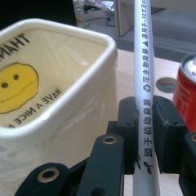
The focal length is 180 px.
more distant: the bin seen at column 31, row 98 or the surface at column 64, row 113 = The bin seen at column 31, row 98.
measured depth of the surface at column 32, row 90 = 31.2 centimetres.
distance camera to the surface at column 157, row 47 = 155.6 centimetres.
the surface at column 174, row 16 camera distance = 194.1 centimetres.
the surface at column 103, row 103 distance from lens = 21.4 centimetres.
